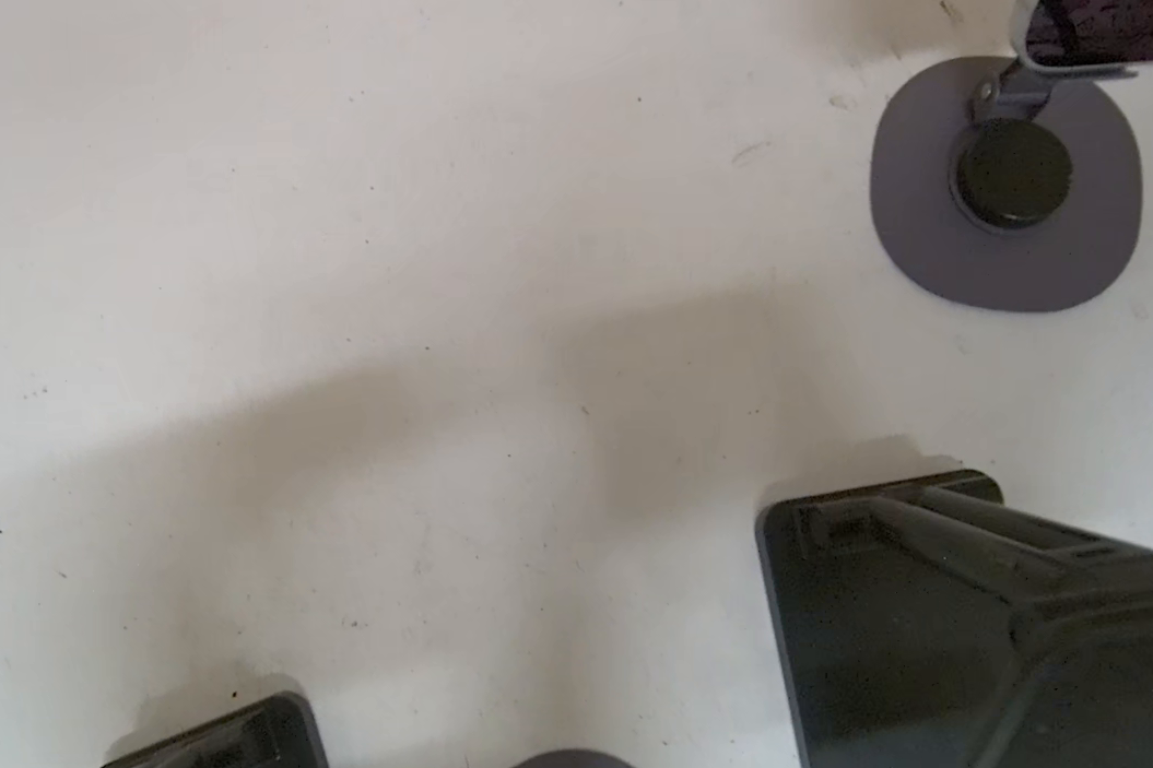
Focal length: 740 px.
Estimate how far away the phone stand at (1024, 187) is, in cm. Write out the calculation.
True size ≈ 8.3 cm
Endpoints: (872, 165), (1141, 204)
Apparent size = √((1141 - 872)² + (204 - 165)²) = 272 px
Distance from the camera = focal length · true size / apparent size = 740 · 8.3 / 272 = 22.6 cm
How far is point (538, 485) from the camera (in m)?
0.236
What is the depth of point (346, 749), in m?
0.228
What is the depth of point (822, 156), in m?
0.245
